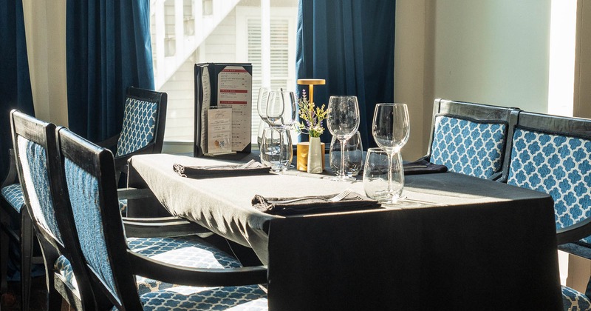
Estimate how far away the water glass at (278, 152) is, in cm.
220.1
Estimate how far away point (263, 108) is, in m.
2.30
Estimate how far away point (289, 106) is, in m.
2.26
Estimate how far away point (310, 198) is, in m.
1.64
